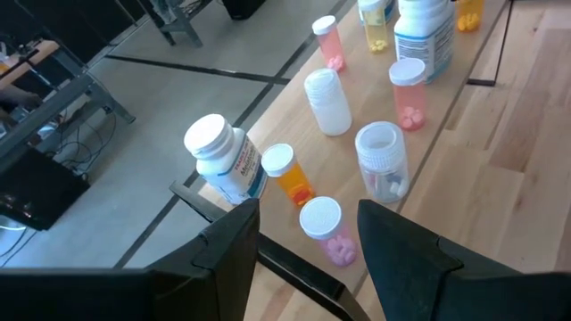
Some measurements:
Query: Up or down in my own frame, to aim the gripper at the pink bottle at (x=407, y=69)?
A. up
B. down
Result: A. up
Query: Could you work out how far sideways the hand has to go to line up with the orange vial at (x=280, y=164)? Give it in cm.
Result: Left 1.6 centimetres
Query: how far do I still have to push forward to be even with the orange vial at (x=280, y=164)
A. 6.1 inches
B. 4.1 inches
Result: B. 4.1 inches
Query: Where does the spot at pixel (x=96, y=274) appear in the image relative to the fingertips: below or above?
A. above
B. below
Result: B. below
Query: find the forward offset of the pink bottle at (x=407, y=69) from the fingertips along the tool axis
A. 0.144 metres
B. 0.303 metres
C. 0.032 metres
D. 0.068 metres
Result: A. 0.144 metres
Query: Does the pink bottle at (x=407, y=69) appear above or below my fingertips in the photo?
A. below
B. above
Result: B. above
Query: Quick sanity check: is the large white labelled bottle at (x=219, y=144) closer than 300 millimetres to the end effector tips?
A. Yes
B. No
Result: A. Yes
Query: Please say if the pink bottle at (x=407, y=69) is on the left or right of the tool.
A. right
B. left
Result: A. right
